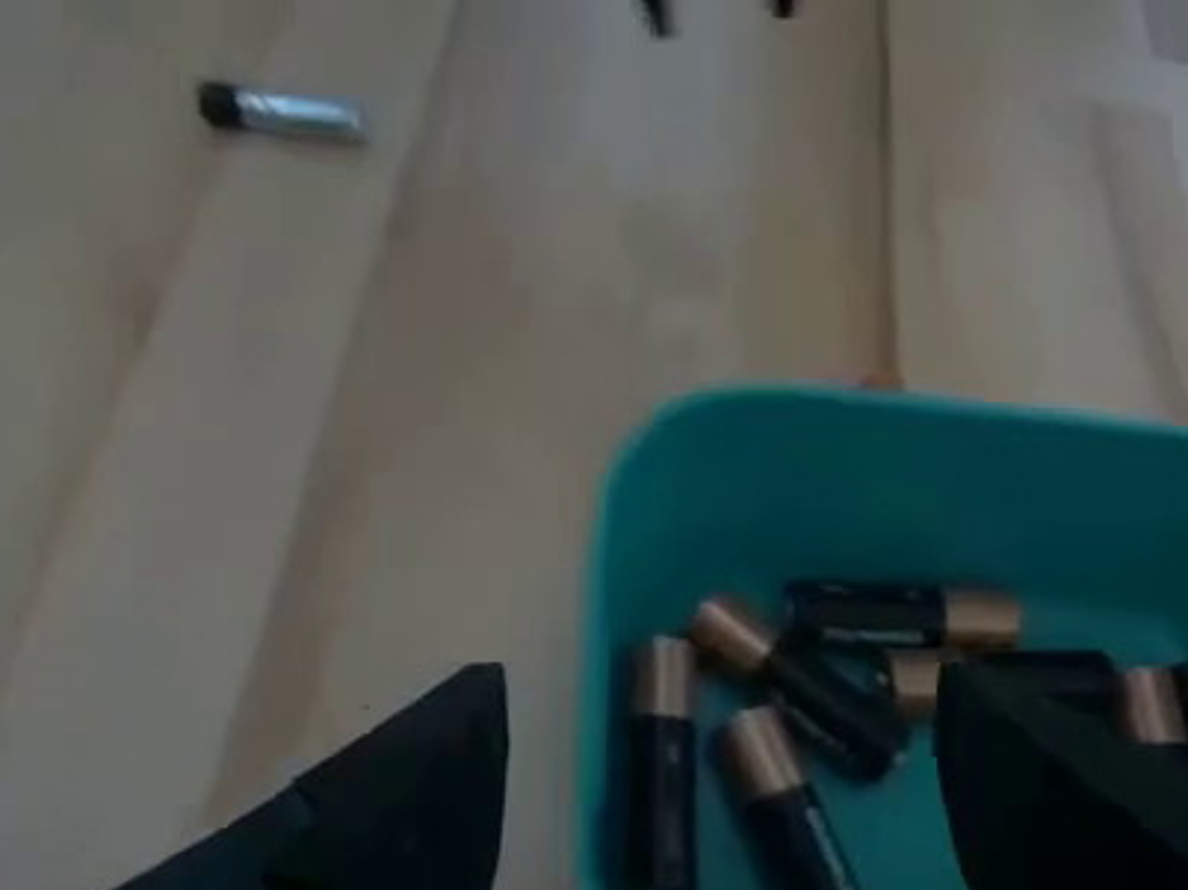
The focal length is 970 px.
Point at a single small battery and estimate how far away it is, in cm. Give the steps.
Location: (282, 113)
Opposite edges: (200, 102), (363, 128)
Apparent size = sqrt((363 - 200)^2 + (128 - 102)^2) = 165 px
Actual size: about 4.3 cm
Depth = focal length * actual size / apparent size = 970 * 4.3 / 165 = 25.3 cm
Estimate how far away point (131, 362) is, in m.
0.23
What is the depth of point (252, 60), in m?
0.28
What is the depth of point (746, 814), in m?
0.19
